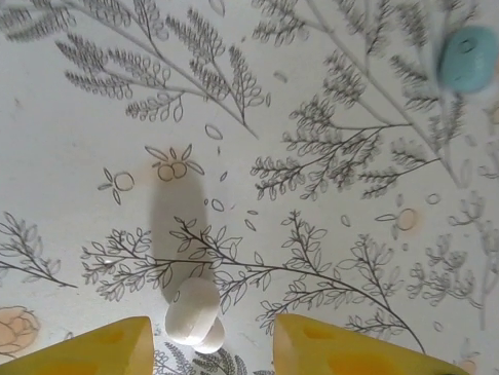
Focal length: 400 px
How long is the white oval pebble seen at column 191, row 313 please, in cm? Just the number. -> 2.1
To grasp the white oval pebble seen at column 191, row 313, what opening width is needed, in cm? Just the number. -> 1.4
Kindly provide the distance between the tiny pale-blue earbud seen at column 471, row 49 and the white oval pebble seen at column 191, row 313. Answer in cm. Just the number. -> 12.4
